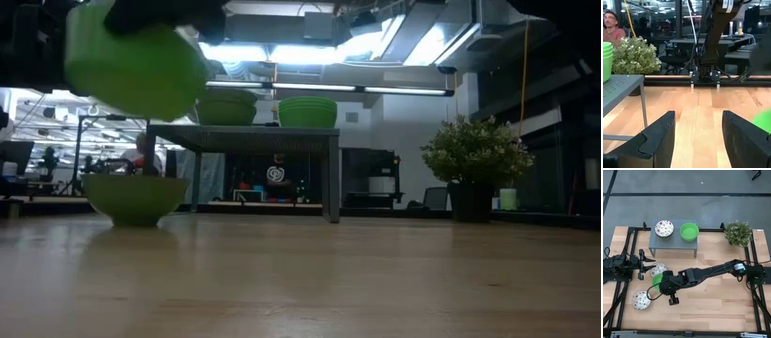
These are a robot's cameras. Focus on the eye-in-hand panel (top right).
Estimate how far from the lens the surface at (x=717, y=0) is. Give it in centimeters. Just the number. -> 48.2
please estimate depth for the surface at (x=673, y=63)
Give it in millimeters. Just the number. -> 1707
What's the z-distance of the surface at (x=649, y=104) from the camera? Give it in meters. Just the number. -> 0.611
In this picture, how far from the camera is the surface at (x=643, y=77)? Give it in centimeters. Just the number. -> 37.3
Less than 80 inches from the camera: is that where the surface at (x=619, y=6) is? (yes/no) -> no
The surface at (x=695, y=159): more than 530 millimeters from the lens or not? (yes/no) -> no
